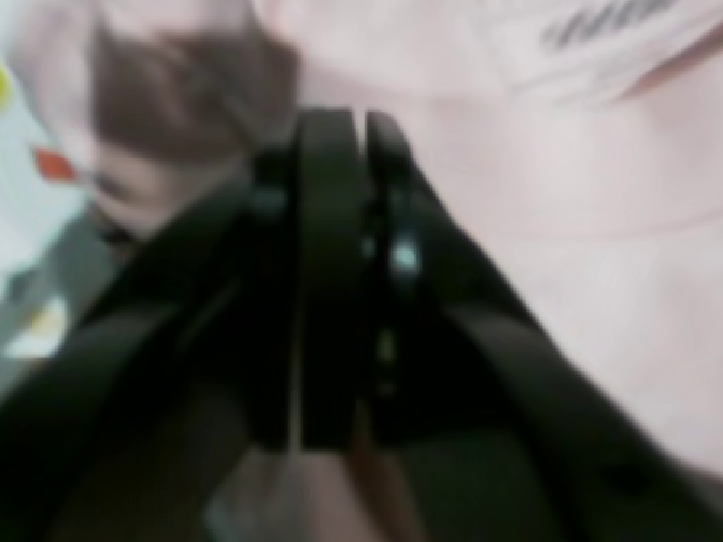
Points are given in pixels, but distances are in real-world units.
Measured point to point, the spot at (626, 152) and the spot at (665, 268) are 2.4cm apart.
The photo places the spot at (665, 268) at a depth of 15.6cm.
The real-world distance between the spot at (410, 81) and the spot at (519, 145) is approximately 2.7cm.
